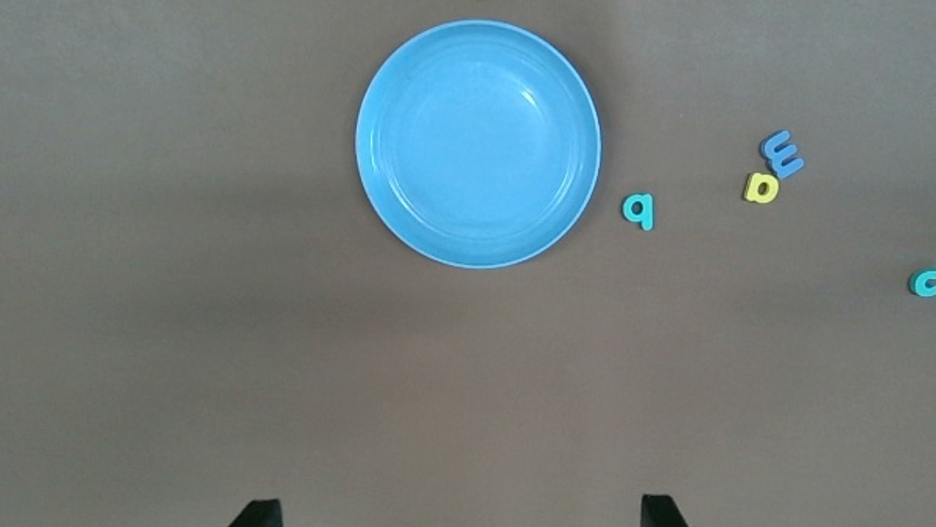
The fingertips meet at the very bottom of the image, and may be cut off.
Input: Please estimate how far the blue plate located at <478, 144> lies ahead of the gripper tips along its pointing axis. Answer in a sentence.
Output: The blue plate located at <478, 144> is 35.5 centimetres ahead.
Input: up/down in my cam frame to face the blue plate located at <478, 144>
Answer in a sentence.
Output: The gripper should go up.
